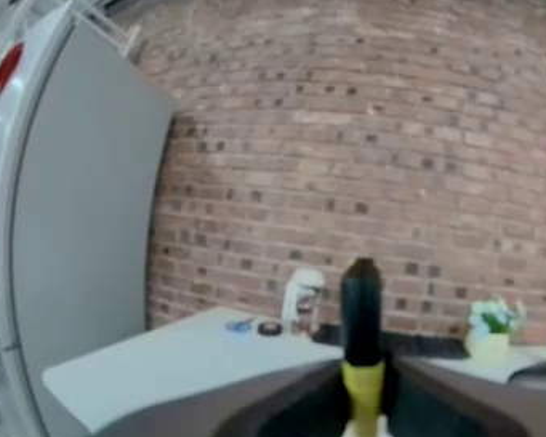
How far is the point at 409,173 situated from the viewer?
663 millimetres

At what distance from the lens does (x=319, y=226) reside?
2.476 feet

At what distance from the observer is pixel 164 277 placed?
38.20 inches

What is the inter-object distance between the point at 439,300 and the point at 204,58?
134.0 centimetres

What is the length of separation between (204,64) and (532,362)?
1610 mm

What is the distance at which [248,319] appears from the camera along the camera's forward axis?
75.5 centimetres

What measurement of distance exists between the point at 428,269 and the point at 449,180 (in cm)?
29.9

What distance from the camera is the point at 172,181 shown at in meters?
0.994

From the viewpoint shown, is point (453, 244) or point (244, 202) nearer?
point (453, 244)

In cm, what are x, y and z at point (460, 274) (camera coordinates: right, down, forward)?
(56.0, 17.0, 56.9)

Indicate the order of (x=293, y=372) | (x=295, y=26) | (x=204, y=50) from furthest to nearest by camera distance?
1. (x=204, y=50)
2. (x=295, y=26)
3. (x=293, y=372)

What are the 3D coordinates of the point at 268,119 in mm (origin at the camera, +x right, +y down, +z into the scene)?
(-29, -352, 865)

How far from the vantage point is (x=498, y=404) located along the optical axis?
0.032 meters

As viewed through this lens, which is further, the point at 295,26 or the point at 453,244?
the point at 295,26

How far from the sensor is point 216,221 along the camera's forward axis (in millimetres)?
896

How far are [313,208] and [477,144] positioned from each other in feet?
1.957

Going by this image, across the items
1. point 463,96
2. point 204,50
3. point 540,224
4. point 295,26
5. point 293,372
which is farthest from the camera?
point 204,50

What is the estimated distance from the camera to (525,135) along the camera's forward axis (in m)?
0.511

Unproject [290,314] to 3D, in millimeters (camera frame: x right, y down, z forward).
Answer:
(37, 254, 620)

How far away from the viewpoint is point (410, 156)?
2.186 feet

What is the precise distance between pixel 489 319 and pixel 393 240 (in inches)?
14.20

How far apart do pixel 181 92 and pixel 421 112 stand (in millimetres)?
974

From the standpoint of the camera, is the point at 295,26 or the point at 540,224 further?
the point at 295,26
